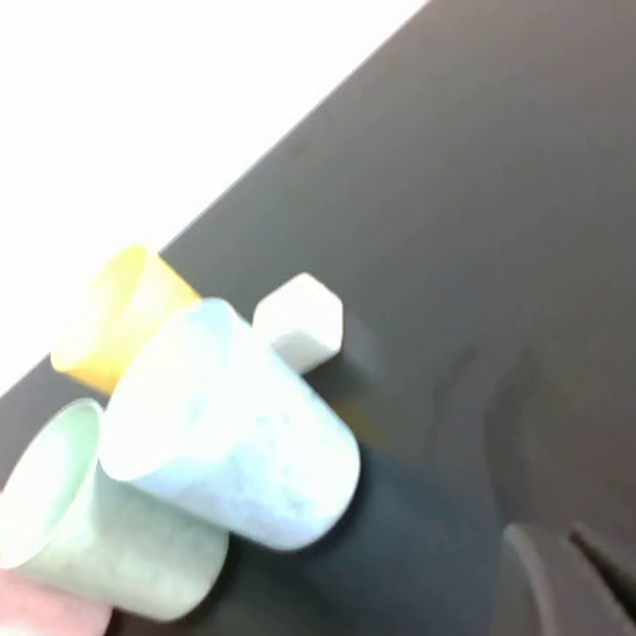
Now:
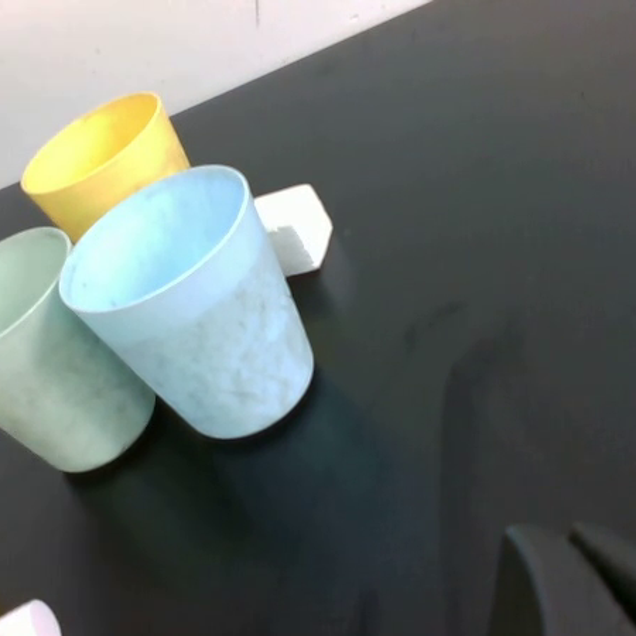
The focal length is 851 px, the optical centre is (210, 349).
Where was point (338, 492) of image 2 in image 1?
[415, 572]
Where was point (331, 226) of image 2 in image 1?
[341, 303]
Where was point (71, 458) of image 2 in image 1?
[167, 607]
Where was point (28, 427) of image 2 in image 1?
[117, 592]
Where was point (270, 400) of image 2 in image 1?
[326, 500]
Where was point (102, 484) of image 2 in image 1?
[205, 619]
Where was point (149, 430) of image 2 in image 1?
[229, 557]
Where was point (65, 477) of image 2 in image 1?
[170, 625]
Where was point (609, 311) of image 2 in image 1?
[614, 317]
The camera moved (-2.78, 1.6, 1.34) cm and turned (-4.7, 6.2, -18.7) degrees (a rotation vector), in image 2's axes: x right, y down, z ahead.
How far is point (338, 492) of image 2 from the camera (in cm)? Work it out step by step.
Same point in image 1: (415, 572)
Lens distortion: small
With the camera's turn undone = (415, 572) rotated by (4.7, -6.2, 18.7) degrees = (250, 534)
Parallax in x = 250 - 338 = -88 px
Pixels from centre = 250 - 210 = 40 px
Depth = (focal length × move right - pixels from centre × move ahead) / parallax = (851 × (-2.78) - 40 × 1.34) / (-88) = (-2365.78 - 53.6) / (-88) = -2419.38 / (-88) = 27.5 cm
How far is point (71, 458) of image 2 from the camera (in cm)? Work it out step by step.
Same point in image 1: (167, 607)
Lens distortion: small
With the camera's turn undone = (167, 607) rotated by (4.7, -6.2, 18.7) degrees = (8, 495)
Parallax in x = 8 - 71 = -63 px
Pixels from centre = 8 - 210 = -202 px
Depth = (focal length × move right - pixels from centre × move ahead) / parallax = (851 × (-2.78) - (-202) × 1.34) / (-63) = (-2365.78 - (-270.68)) / (-63) = -2095.1 / (-63) = 33.3 cm
